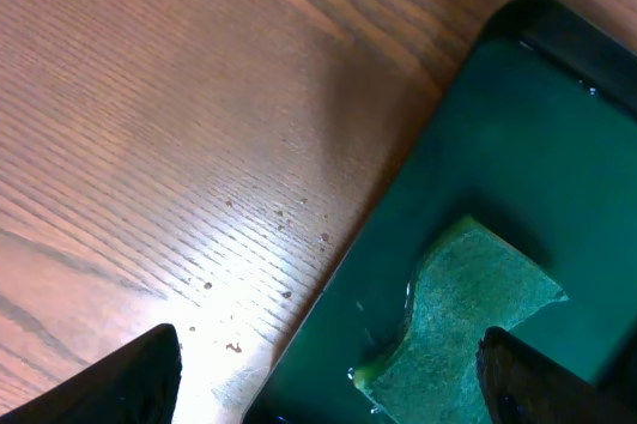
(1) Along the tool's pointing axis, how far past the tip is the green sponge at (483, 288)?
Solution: Approximately 95 millimeters.
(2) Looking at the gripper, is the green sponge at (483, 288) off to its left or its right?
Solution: Easy: right.
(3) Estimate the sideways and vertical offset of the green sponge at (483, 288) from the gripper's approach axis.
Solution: Go 82 millimeters to the right and 56 millimeters down.
